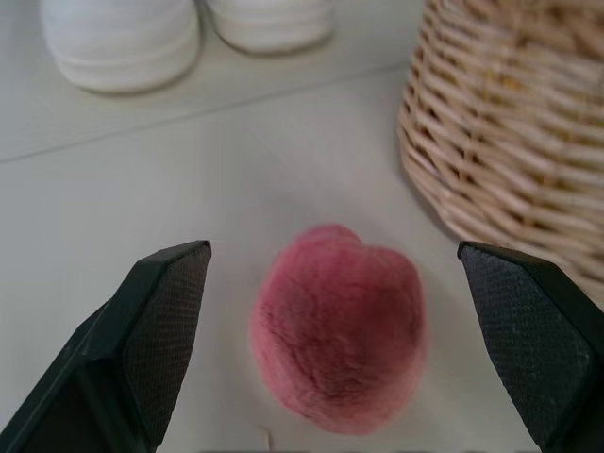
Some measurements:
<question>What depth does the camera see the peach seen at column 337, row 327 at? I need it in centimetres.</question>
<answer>10.7 cm</answer>
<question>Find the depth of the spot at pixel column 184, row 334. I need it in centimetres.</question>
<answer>8.2 cm</answer>
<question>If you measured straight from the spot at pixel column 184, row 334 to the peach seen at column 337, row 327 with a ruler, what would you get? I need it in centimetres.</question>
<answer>4.4 cm</answer>
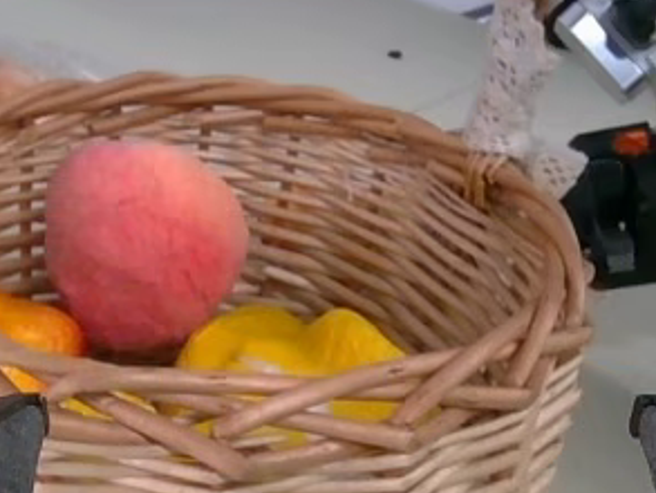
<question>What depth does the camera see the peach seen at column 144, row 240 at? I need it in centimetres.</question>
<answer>26.8 cm</answer>
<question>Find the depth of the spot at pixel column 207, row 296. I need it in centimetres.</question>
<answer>28.3 cm</answer>
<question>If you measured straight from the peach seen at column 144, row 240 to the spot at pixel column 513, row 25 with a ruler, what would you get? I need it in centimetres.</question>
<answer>12.3 cm</answer>
